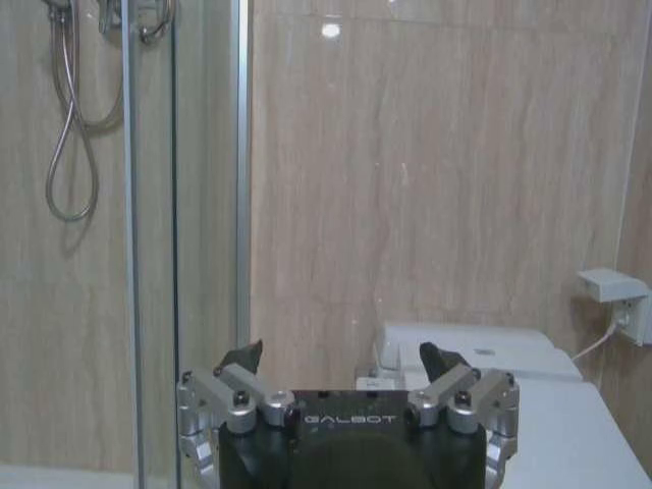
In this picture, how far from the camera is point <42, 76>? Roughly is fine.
0.94 meters
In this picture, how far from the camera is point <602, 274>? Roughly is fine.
0.89 meters
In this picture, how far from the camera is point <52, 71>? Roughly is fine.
0.94 meters
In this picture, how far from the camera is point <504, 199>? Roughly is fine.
0.95 meters
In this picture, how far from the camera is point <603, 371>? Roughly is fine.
0.97 meters
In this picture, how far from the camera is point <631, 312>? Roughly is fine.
0.86 meters
